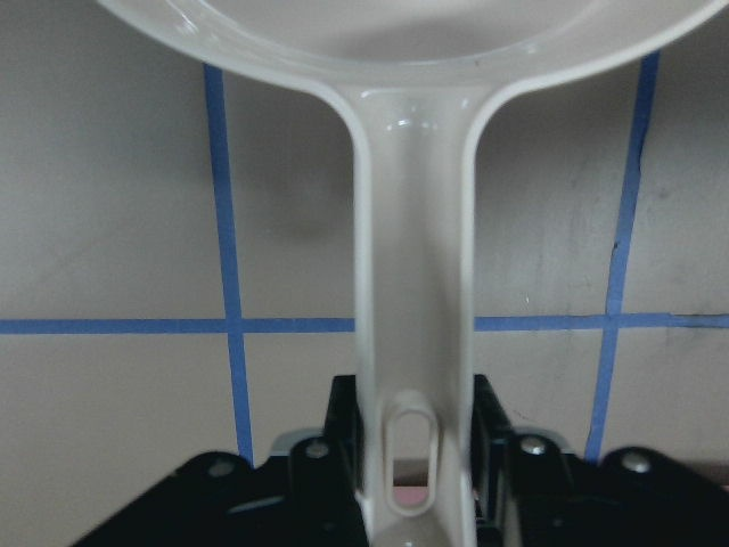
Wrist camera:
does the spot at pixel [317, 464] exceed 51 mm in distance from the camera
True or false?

true

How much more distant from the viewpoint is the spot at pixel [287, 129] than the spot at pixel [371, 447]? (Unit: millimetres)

146 mm

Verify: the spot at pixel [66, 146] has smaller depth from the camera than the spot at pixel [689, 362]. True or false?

true

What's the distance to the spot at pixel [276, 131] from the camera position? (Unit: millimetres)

293 mm

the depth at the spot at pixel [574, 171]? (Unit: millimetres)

306 mm

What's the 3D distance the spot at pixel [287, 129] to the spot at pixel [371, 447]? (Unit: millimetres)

199 mm

